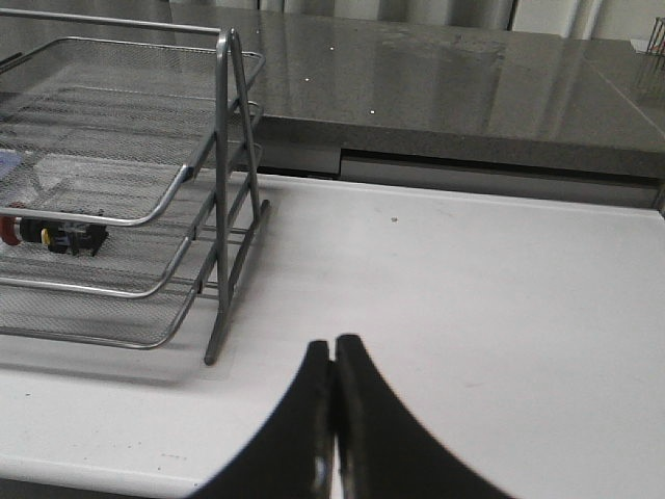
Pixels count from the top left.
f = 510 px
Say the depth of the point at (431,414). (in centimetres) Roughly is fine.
About 44 cm.

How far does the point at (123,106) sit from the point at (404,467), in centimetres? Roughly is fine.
About 56 cm.

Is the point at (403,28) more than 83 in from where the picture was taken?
No.

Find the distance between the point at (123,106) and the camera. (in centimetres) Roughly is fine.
About 55 cm.

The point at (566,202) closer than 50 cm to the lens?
No.

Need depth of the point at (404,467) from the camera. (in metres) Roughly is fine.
About 0.07 m.

